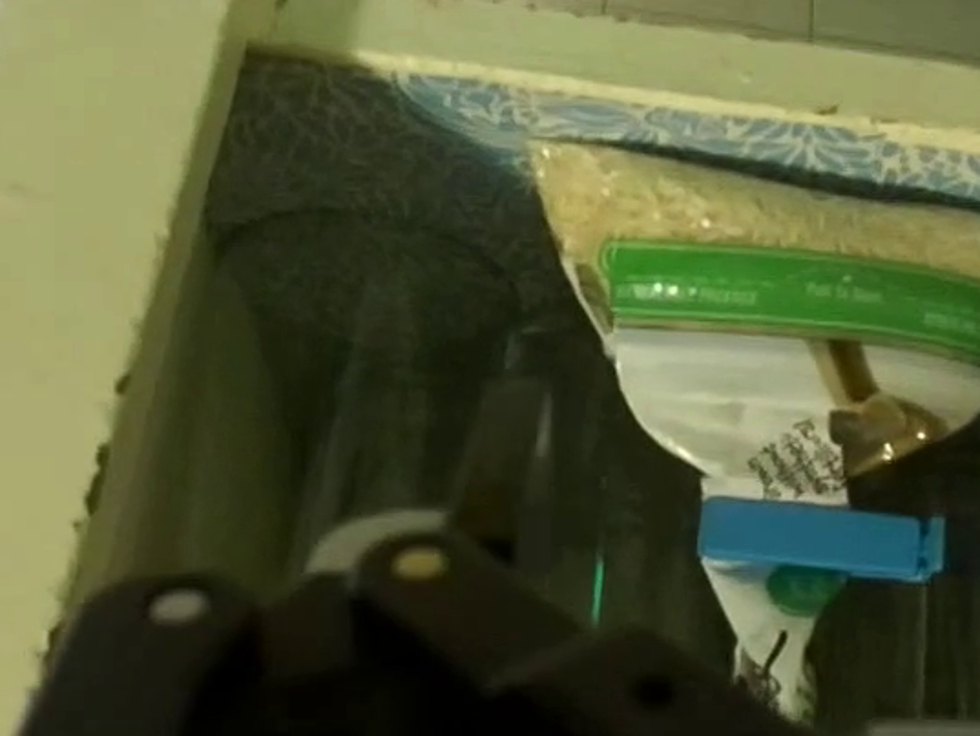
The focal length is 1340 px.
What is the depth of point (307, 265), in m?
0.379
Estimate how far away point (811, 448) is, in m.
0.313
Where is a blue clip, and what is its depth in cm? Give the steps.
Location: (845, 539)
Endpoints: (699, 524), (942, 553)
Size in pixels = √((942 − 699)² + (553 − 524)²) = 245 px
True size ≈ 5.7 cm
Distance from the camera = focal length × true size / size in pixels = 1340 × 5.7 / 245 = 31.2 cm
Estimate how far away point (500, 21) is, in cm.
30.6
